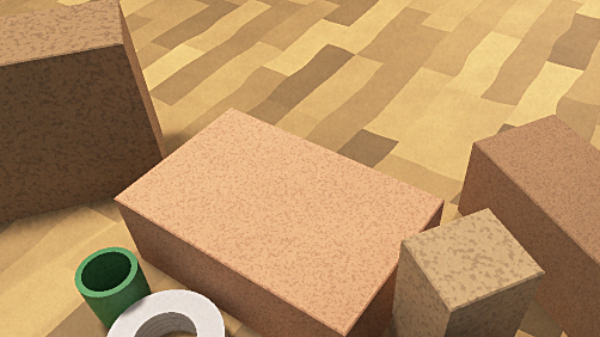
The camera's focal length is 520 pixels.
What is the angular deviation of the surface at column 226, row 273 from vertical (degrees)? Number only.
1
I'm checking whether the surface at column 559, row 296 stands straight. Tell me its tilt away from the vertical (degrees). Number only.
0
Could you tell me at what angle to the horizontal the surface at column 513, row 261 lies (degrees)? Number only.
0
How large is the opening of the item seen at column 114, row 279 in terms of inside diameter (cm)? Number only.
2.5
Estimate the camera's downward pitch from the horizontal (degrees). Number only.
43
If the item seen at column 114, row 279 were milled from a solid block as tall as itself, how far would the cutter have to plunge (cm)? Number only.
3.0
